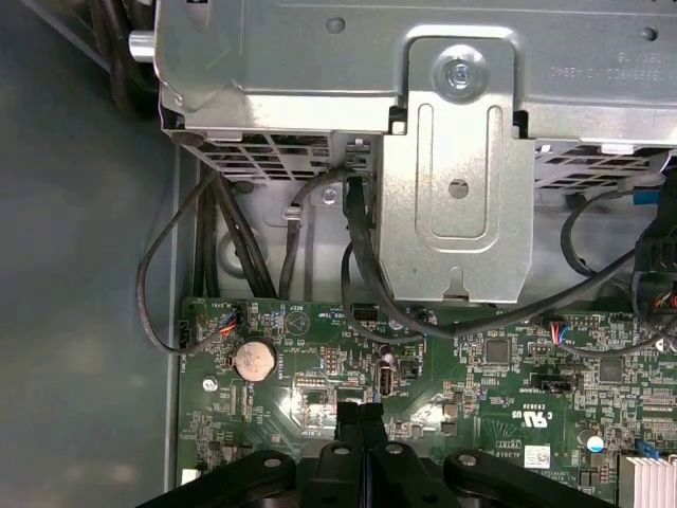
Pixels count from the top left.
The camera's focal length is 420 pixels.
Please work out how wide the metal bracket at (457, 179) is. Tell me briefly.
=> Close to 4.7 cm.
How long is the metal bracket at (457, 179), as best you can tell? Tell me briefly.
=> I'd put the metal bracket at (457, 179) at 7.3 cm.
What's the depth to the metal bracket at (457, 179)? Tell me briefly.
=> It's about 13.2 cm away.
